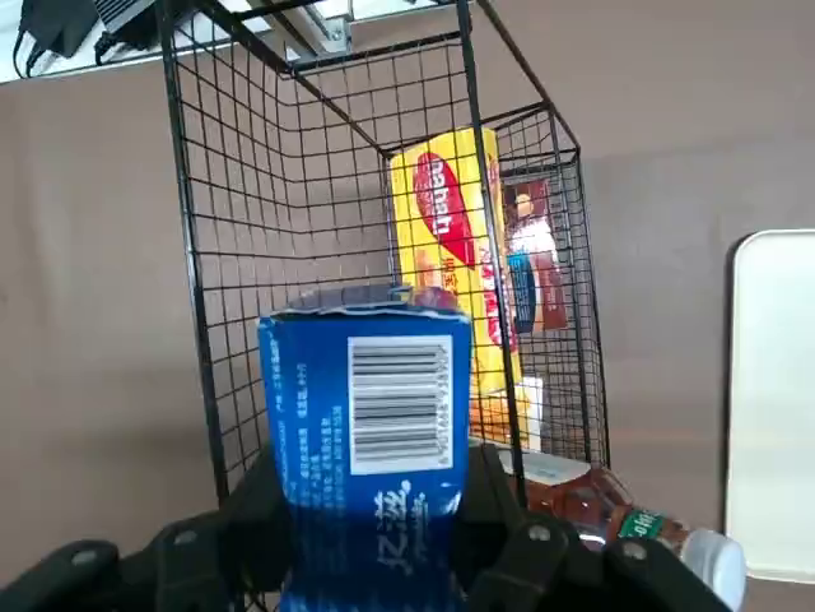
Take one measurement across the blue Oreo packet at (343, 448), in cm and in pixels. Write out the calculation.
Physical span ~ 4.3 cm
Opposite edges: (274, 450), (466, 447)
Span in the image = sqrt((466 - 274)**2 + (450 - 447)**2) = 192 px
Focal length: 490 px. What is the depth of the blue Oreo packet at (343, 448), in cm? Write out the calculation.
Depth = focal length * physical span / span in the image = 490 * 4.3 / 192 = 11.0 cm
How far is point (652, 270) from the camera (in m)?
0.542
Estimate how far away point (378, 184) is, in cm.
59.5
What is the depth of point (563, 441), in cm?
57.0
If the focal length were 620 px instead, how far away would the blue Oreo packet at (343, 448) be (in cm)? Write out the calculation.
Depth = focal length * physical span / span in the image = 620 * 4.3 / 192 = 13.9 cm
